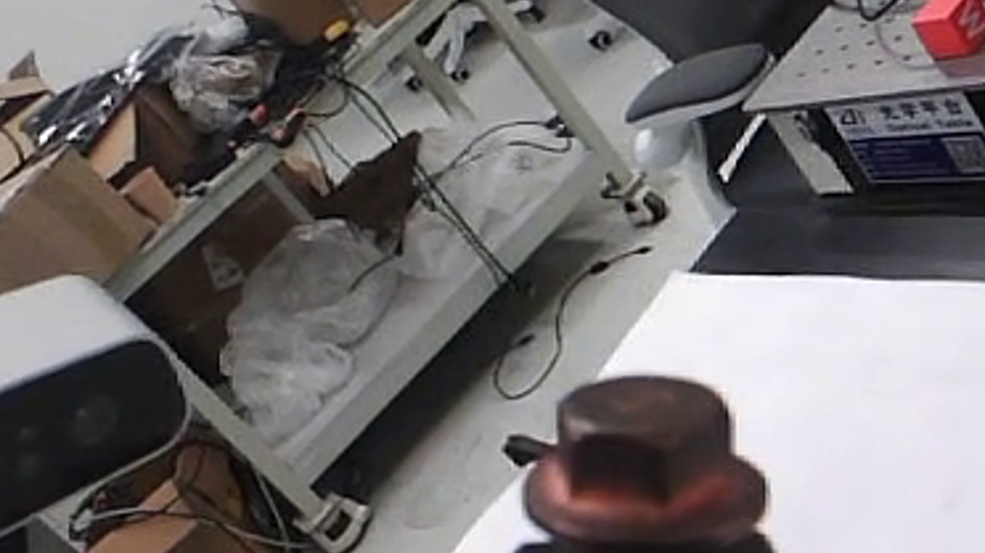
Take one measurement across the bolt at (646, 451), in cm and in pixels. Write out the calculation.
Actual size ≈ 1.3 cm
Edges: (646, 379), (646, 543)
Apparent size = 543 - 379 = 164 px
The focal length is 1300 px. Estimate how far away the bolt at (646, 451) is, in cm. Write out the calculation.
Depth = focal length · actual size / apparent size = 1300 · 1.3 / 164 = 10.3 cm
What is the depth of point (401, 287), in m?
2.352
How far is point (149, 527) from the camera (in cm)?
192.5
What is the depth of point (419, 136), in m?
2.564
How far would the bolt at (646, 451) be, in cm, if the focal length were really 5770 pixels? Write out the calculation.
Depth = focal length · actual size / apparent size = 5770 · 1.3 / 164 = 45.7 cm
